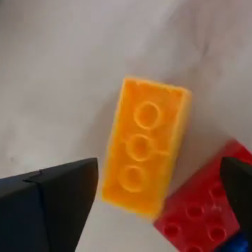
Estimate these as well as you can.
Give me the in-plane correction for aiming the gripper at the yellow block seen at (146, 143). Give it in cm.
left: 0.6 centimeters, then up: 1.2 centimeters
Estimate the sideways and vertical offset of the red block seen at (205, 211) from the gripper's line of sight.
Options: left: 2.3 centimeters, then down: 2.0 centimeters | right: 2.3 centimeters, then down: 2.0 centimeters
right: 2.3 centimeters, then down: 2.0 centimeters
